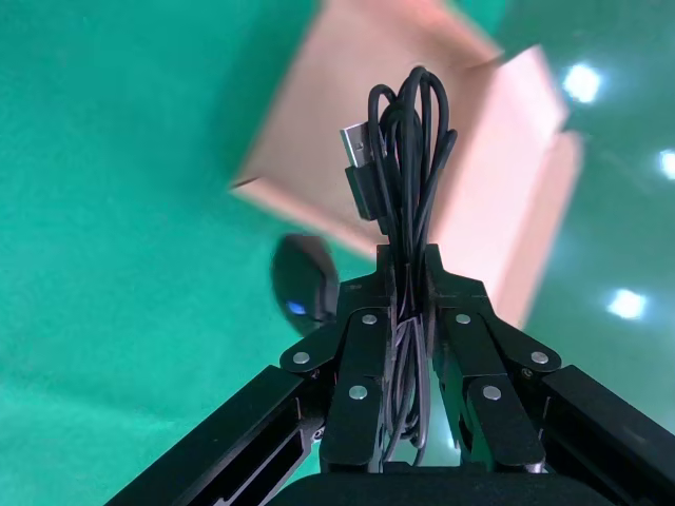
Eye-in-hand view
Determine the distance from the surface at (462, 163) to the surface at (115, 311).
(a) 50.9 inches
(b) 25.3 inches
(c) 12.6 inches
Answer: c
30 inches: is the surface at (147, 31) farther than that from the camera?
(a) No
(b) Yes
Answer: a
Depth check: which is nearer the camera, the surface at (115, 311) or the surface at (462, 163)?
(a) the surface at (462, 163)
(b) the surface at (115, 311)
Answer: b
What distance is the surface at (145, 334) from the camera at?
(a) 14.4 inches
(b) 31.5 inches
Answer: a
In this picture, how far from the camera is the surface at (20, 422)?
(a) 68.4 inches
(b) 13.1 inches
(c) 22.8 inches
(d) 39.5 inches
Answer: b
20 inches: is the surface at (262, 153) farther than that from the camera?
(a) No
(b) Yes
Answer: a
